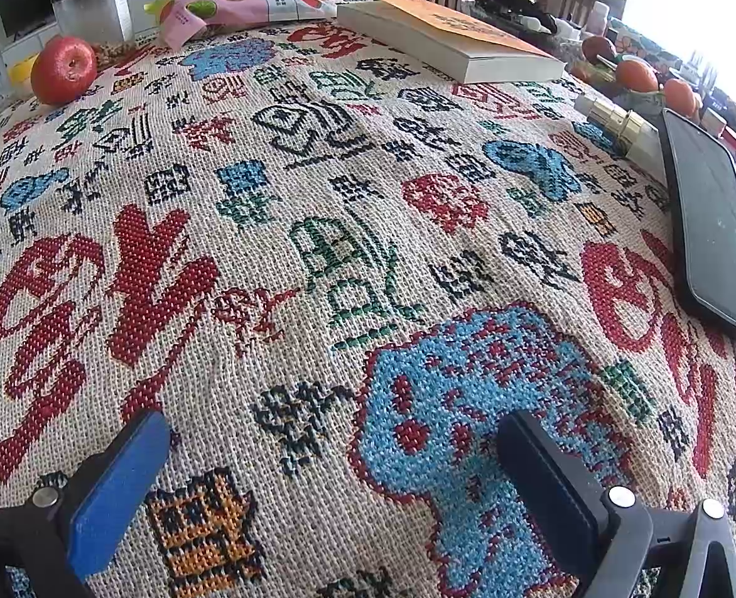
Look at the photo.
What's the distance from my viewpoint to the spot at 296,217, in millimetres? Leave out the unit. 162
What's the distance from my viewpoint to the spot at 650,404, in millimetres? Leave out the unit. 116
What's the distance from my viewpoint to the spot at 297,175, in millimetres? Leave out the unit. 181
